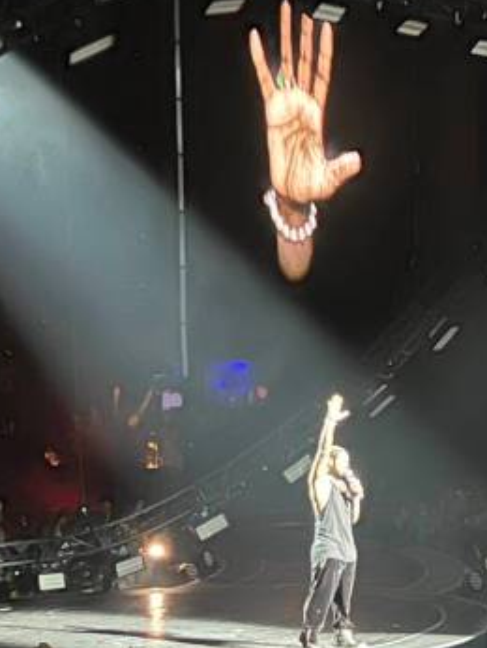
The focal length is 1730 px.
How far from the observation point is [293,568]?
1673 cm

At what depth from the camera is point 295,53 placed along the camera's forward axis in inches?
784

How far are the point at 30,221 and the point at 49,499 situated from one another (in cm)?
318

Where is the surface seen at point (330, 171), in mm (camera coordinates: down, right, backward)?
(-1754, 1001, -20007)

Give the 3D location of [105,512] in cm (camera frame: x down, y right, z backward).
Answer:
(170, -125, -1565)

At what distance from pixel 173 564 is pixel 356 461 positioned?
6.21 m

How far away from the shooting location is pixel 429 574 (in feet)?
53.7

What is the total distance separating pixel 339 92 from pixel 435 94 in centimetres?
121

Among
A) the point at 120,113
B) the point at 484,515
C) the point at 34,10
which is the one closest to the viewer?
the point at 34,10

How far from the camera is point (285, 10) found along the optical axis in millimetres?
16146

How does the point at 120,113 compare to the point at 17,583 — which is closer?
the point at 17,583

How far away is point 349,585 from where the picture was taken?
11.6 m

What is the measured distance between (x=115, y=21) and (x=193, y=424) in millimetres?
4789

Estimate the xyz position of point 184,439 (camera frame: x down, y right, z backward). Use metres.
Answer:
(1.31, -0.67, -19.62)

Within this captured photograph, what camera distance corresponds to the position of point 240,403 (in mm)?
21917

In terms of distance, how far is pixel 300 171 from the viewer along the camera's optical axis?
63.6ft

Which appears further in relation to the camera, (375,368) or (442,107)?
(442,107)

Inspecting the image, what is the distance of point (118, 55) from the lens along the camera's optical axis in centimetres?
2060

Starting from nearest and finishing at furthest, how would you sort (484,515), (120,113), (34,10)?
(34,10) → (484,515) → (120,113)

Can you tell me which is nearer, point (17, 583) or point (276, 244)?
point (17, 583)

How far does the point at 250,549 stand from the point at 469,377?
175 inches

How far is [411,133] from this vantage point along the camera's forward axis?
2207cm

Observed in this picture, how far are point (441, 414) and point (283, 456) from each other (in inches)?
220
